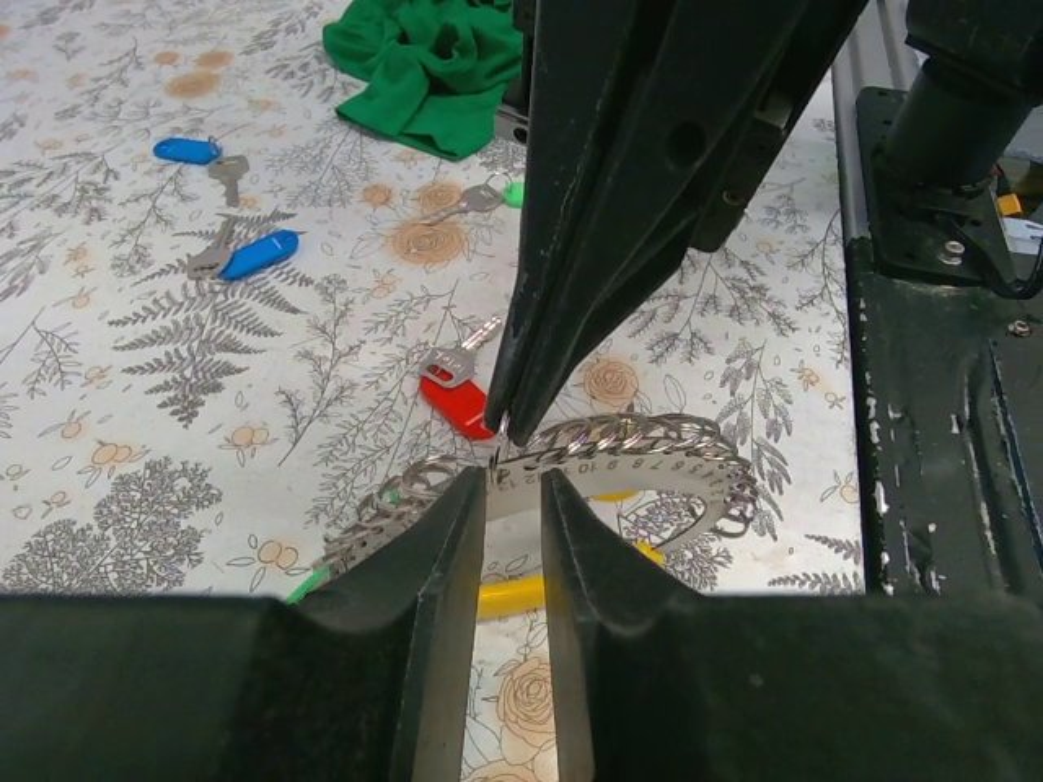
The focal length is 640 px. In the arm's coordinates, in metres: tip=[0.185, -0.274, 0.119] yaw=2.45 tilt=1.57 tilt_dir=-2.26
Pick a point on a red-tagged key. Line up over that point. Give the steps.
Red-tagged key: at (462, 403)
Where the gripper would land: (512, 636)
Offset right in the image ≈ -0.024 m
Offset up in the image ≈ 0.102 m
Image right, in the arm's axes = (cos(yaw), sin(yaw)) = (cos(2.45), sin(2.45)) = (-0.770, 0.638)
Image up, in the arm's axes = (-sin(yaw), cos(yaw)) = (-0.638, -0.770)
Move = offset right * image right + offset up * image up = -0.024 * (-0.770, 0.638) + 0.102 * (-0.638, -0.770) = (-0.047, -0.094) m
Target = tip + move = (0.185, -0.274) + (-0.047, -0.094) = (0.138, -0.368) m
Length of the move = sqrt((-0.047)^2 + (-0.094)^2) = 0.105 m
Lined up to begin with (within 0.02 m)? 0.105 >= 0.02, so no
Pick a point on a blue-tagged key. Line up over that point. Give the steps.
Blue-tagged key: at (183, 150)
Where the gripper would land: (512, 636)
Offset right in the image ≈ -0.219 m
Offset up in the image ≈ 0.308 m
Image right, in the arm's axes = (cos(yaw), sin(yaw)) = (cos(2.45), sin(2.45)) = (-0.770, 0.638)
Image up, in the arm's axes = (-sin(yaw), cos(yaw)) = (-0.638, -0.770)
Move = offset right * image right + offset up * image up = -0.219 * (-0.770, 0.638) + 0.308 * (-0.638, -0.770) = (-0.028, -0.377) m
Target = tip + move = (0.185, -0.274) + (-0.028, -0.377) = (0.157, -0.651) m
Length of the move = sqrt((-0.028)^2 + (-0.377)^2) = 0.378 m
Lined up to begin with (within 0.02 m)? 0.378 >= 0.02, so no
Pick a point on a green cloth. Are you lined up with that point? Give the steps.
Green cloth: at (440, 61)
Where the gripper would land: (512, 636)
Offset right in the image ≈ -0.053 m
Offset up in the image ≈ 0.379 m
Image right, in the arm's axes = (cos(yaw), sin(yaw)) = (cos(2.45), sin(2.45)) = (-0.770, 0.638)
Image up, in the arm's axes = (-sin(yaw), cos(yaw)) = (-0.638, -0.770)
Move = offset right * image right + offset up * image up = -0.053 * (-0.770, 0.638) + 0.379 * (-0.638, -0.770) = (-0.201, -0.326) m
Target = tip + move = (0.185, -0.274) + (-0.201, -0.326) = (-0.016, -0.600) m
Length of the move = sqrt((-0.201)^2 + (-0.326)^2) = 0.383 m
Lined up (within 0.02 m)? 0.383 >= 0.02, so no
